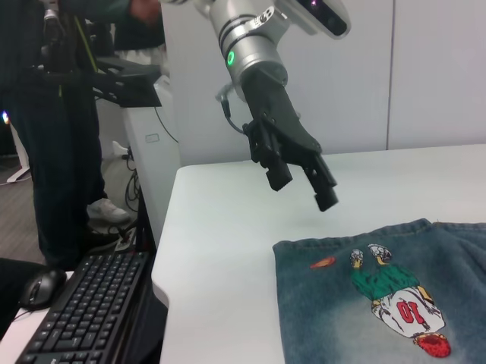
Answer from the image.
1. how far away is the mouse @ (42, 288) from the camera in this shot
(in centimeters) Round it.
~79cm
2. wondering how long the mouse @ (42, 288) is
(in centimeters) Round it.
~8cm
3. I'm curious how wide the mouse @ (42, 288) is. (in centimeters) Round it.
~6cm
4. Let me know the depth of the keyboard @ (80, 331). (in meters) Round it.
~0.69m
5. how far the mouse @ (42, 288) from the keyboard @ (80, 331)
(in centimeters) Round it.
~15cm
